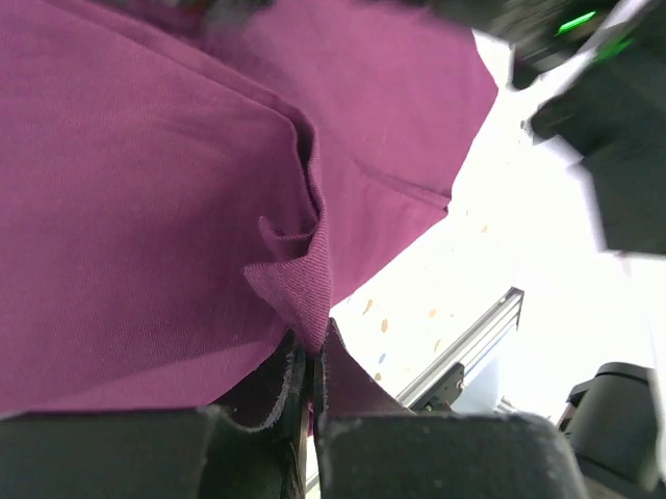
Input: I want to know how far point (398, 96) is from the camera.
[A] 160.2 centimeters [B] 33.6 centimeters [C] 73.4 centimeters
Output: [B]
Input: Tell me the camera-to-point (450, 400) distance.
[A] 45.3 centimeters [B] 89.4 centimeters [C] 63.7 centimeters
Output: [C]
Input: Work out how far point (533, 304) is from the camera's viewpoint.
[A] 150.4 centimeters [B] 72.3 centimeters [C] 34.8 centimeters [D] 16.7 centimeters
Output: [B]
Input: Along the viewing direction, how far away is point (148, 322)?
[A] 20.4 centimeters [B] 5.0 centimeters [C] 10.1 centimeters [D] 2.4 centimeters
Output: [A]
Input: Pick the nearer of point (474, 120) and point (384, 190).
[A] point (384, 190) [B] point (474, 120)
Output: [A]
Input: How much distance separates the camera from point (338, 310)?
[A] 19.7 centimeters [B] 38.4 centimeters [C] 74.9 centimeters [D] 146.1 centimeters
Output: [B]
